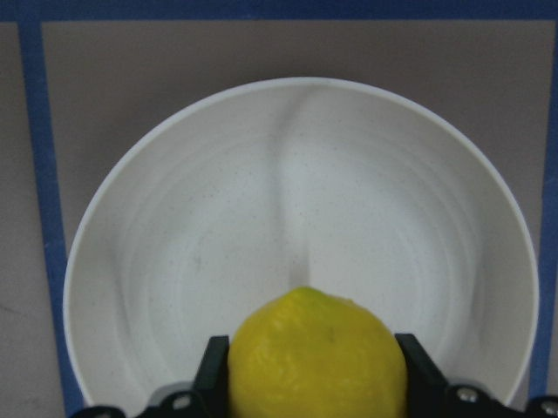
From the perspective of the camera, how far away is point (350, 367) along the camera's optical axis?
0.393 ft

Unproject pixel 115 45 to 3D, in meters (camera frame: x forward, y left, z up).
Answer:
(0.174, 0.071, 0.070)

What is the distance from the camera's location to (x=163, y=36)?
0.174 m

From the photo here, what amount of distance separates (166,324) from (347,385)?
4.07 inches

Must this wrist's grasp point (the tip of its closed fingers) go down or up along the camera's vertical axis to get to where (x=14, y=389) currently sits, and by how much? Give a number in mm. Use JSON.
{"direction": "down", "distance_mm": 32}

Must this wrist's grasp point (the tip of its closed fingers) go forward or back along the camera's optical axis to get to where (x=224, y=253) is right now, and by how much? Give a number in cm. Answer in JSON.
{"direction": "forward", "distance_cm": 2.7}

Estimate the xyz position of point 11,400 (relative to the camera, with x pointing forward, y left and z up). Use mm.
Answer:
(200, 134, -96)

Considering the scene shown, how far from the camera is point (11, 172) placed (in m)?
0.182

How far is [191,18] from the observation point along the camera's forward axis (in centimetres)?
17.3

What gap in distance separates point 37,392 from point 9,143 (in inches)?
4.81

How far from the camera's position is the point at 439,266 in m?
0.189

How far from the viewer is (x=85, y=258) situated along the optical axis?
6.48 inches

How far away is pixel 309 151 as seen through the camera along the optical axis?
17.8 cm

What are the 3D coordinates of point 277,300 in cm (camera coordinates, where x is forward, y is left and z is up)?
(13.5, 0.1, -3.1)

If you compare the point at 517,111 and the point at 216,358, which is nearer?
the point at 216,358

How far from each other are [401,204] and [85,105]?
14.7 cm

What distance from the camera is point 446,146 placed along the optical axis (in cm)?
16.4

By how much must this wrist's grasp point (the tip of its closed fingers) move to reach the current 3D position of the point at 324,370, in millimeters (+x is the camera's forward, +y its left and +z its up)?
(-42, -1, 10)

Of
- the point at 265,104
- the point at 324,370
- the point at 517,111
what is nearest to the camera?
the point at 324,370

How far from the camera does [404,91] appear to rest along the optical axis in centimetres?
18.0

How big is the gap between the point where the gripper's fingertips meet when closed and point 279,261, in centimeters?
4.5

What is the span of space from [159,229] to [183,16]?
0.092 meters

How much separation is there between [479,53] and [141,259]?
176 mm

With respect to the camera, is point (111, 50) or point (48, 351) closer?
point (111, 50)

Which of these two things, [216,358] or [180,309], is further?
[180,309]

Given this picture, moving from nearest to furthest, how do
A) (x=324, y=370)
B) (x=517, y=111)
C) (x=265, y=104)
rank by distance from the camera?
(x=324, y=370), (x=265, y=104), (x=517, y=111)
